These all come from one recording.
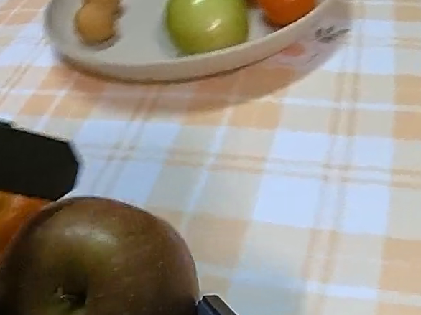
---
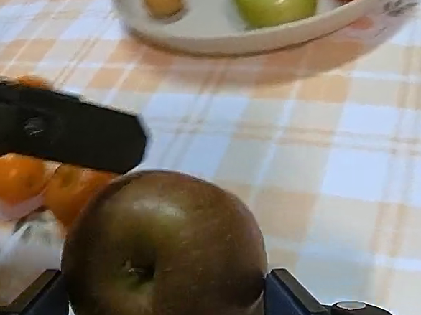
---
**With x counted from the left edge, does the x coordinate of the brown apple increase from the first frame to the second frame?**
yes

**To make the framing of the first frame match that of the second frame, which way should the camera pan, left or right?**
left

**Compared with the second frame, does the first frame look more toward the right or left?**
right

